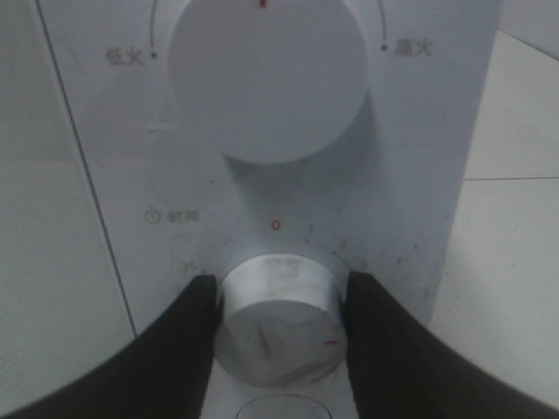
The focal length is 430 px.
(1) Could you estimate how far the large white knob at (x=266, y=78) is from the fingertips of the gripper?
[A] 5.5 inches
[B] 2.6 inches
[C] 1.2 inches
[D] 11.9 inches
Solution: B
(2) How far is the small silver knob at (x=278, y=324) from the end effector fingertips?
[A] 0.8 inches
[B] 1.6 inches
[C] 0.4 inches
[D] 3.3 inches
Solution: C
